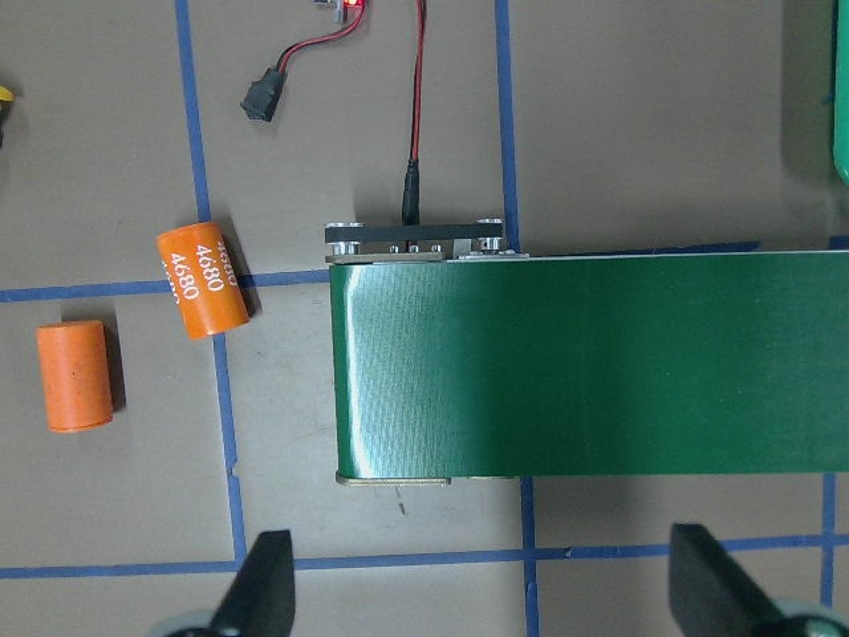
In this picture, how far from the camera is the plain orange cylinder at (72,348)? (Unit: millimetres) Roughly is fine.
Around 465 millimeters
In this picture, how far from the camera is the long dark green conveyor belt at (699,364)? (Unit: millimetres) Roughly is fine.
Around 407 millimeters
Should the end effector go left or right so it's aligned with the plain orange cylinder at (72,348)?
Left
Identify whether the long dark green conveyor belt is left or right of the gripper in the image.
Right
